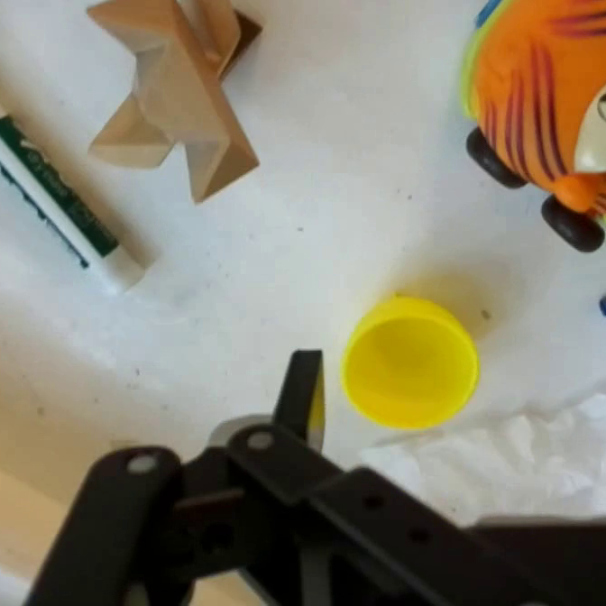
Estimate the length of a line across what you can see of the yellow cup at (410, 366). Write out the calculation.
Actual size: about 6.0 cm
Edge pixels: (381, 426), (441, 307)
Size in the image = sqrt((441 - 381)^2 + (426 - 307)^2) = 133 px
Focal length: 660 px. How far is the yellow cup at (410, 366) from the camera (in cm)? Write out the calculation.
Distance = focal length * actual size / size in the image = 660 * 6.0 / 133 = 29.8 cm
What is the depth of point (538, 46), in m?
0.21
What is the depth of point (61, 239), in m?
0.29
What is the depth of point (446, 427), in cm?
33.4
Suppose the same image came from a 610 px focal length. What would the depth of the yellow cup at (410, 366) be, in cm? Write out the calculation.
Distance = focal length * actual size / size in the image = 610 * 6.0 / 133 = 27.5 cm
